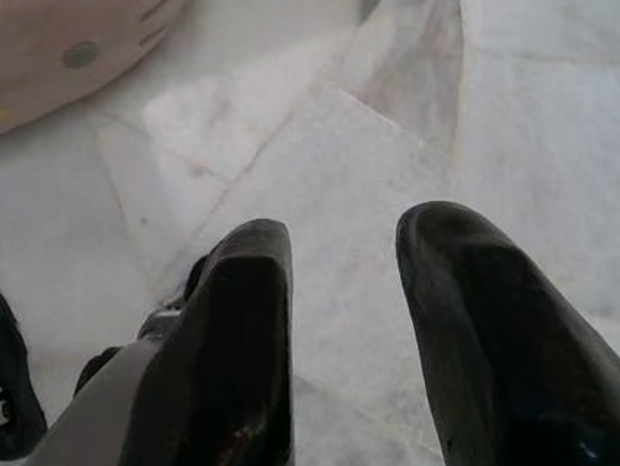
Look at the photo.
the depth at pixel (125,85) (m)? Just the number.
0.601
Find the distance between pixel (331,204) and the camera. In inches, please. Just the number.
25.2
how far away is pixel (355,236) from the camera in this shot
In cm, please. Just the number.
64.7
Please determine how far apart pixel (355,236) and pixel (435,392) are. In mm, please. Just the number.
560
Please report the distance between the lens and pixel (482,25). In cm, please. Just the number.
65.3
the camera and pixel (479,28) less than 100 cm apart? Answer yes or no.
Yes.
